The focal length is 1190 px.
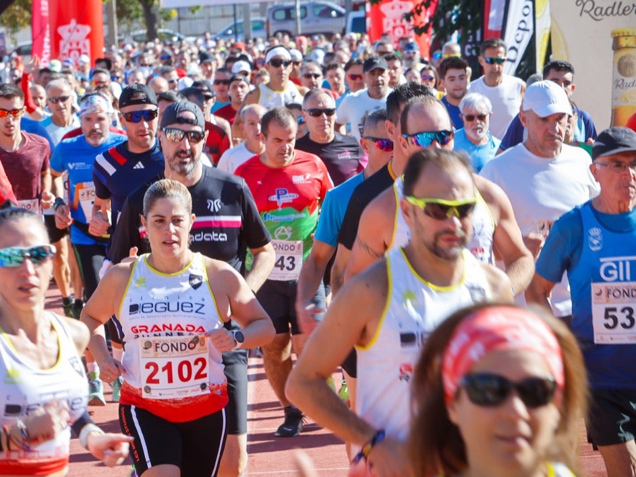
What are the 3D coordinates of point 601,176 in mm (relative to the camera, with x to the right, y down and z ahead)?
(1216, -268, 5219)

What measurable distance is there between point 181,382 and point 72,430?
111 cm

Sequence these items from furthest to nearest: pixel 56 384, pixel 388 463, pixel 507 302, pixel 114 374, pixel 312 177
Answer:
pixel 312 177, pixel 114 374, pixel 56 384, pixel 388 463, pixel 507 302

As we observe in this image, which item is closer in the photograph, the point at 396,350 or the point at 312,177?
the point at 396,350

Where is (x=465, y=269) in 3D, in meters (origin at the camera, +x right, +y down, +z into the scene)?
(0.46, 0.10, 3.82)

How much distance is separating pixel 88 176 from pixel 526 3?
22.4 feet

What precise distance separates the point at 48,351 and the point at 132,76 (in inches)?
501

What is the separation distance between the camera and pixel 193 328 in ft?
16.5

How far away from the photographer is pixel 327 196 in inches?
240

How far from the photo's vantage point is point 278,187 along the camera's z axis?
302 inches

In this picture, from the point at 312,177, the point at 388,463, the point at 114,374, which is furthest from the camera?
the point at 312,177

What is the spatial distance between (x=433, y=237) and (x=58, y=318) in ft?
4.41

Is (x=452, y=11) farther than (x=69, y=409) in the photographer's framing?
Yes

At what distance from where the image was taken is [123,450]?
3642 mm

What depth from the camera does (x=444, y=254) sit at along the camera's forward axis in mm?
3683

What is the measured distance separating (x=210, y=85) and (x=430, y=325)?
12.7 meters

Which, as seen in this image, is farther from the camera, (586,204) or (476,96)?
(476,96)

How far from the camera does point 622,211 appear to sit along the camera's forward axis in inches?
203

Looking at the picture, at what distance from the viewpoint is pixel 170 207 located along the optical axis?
198 inches

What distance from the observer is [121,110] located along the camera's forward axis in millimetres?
7669

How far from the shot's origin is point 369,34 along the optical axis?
29.3 meters

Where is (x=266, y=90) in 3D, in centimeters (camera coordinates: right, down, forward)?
(-55, -157, 1260)

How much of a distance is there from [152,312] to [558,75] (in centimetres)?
542
